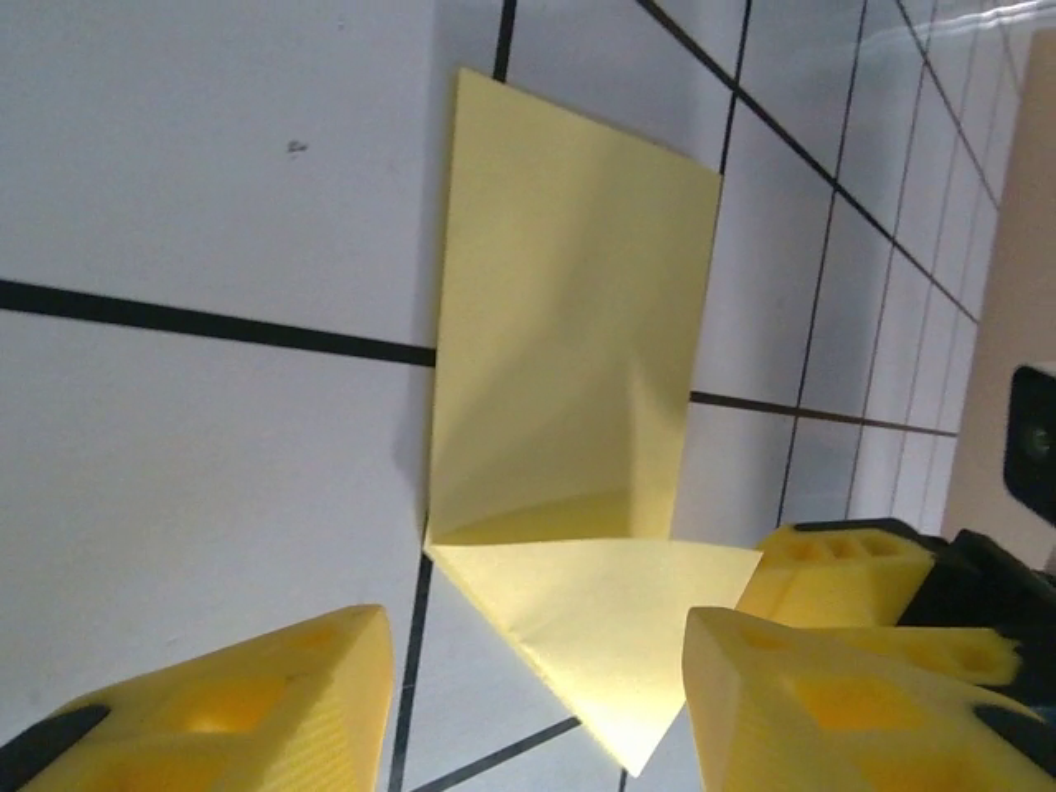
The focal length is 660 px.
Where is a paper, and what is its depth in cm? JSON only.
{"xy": [578, 248], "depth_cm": 16.3}
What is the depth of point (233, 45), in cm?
9.8
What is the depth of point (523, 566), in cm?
16.2
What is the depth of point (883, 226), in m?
0.338
